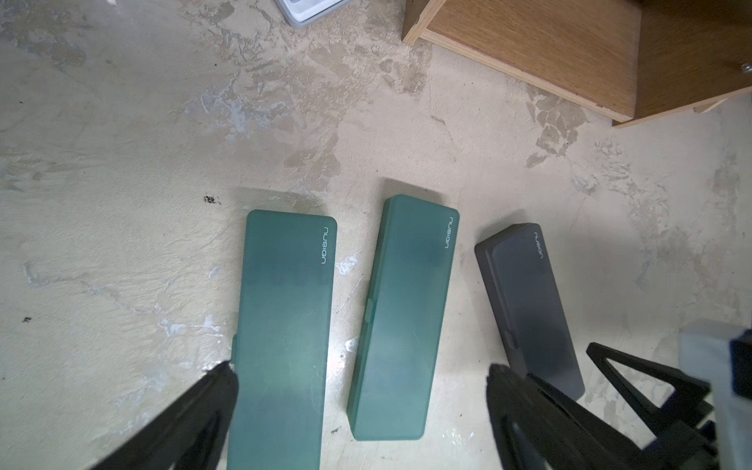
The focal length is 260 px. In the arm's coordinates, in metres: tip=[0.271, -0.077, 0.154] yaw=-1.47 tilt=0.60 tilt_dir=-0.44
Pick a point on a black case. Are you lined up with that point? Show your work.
Black case: at (513, 255)
Going straight down, the gripper lands at: (315, 304)
Error right in the picture ≈ 0.194 m
Error up in the picture ≈ 0.032 m
Picture right, in the arm's axes = (cos(yaw), sin(yaw)) = (cos(-1.47), sin(-1.47)) = (0.101, -0.995)
Picture up, in the arm's axes = (-sin(yaw), cos(yaw)) = (0.995, 0.101)
Move = error right × picture right + error up × picture up = 0.194 × (0.101, -0.995) + 0.032 × (0.995, 0.101) = (0.051, -0.190) m
Target = tip + move = (0.271, -0.077) + (0.051, -0.190) = (0.322, -0.267) m
Length of the move = √(0.051² + (-0.190)²) = 0.197 m
Lined up (within 0.02 m)? 0.197 ≥ 0.02, so no
